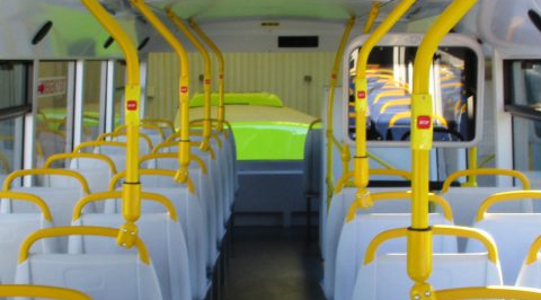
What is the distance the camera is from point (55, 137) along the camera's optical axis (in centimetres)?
920

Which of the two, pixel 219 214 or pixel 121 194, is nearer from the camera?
pixel 121 194

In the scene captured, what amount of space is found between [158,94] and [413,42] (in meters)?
10.1

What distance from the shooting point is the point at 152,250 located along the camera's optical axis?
16.3 feet

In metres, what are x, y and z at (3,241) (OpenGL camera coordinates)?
(-1.29, -0.45, -4.82)

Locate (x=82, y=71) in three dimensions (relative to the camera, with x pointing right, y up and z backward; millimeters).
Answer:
(-1798, 750, -9558)

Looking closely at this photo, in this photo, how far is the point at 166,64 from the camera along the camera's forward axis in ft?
57.6

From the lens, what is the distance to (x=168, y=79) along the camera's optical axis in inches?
700

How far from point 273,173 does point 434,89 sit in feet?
12.4

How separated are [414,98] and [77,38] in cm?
559

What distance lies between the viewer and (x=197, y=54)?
15.5 meters

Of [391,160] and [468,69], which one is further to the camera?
[391,160]

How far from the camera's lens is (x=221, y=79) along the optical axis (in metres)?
10.7

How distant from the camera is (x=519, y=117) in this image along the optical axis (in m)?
7.80

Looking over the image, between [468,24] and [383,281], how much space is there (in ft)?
13.7

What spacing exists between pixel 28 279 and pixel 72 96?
230 inches

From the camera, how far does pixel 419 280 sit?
3.11 m

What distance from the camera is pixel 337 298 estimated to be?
16.0ft

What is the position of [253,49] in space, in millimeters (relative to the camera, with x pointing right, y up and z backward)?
(-190, 1084, -10784)

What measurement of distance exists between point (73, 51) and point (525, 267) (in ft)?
17.9

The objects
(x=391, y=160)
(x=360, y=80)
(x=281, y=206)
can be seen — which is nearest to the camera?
(x=360, y=80)

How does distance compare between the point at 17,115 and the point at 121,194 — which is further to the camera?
the point at 17,115

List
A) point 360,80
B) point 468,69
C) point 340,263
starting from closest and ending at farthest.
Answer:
point 340,263
point 360,80
point 468,69
